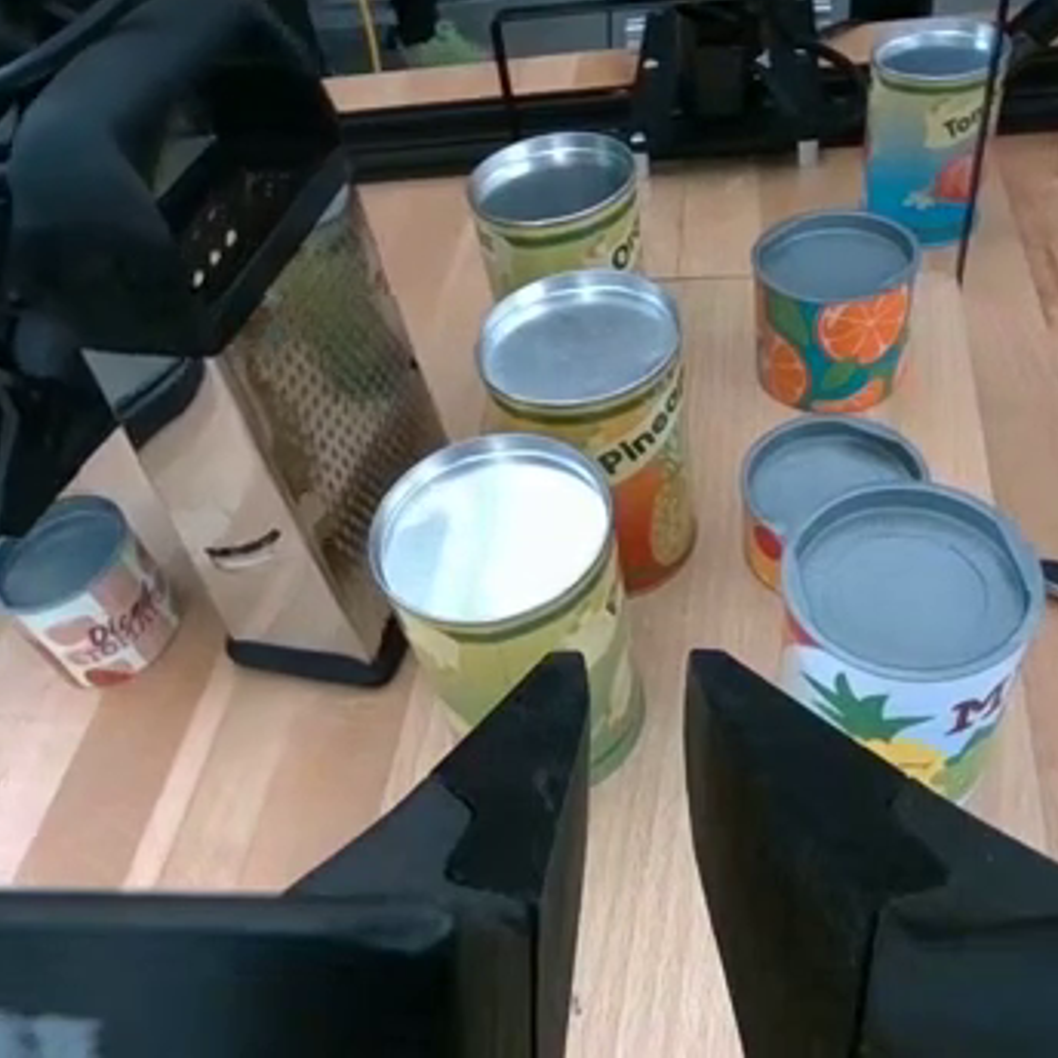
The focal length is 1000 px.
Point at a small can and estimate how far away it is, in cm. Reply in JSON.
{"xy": [552, 192], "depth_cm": 38.9}
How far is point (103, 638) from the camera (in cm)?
40.9
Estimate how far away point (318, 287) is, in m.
0.363
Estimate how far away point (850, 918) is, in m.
0.061
